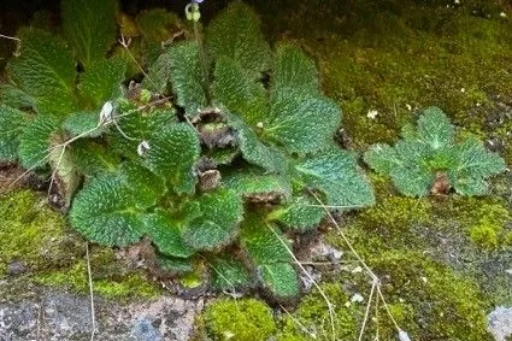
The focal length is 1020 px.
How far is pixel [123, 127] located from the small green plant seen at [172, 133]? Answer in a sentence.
The distance is about 4.1 cm.
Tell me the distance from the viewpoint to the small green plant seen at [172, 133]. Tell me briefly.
Roughly 64.4 cm.
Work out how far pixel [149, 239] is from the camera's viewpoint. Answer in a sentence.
I'd say 62.7 cm.
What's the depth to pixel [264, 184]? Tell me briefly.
64.2 cm from the camera.
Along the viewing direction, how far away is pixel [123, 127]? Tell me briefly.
Around 66.7 cm.
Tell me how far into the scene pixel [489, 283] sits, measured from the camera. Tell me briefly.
64.4 cm from the camera.
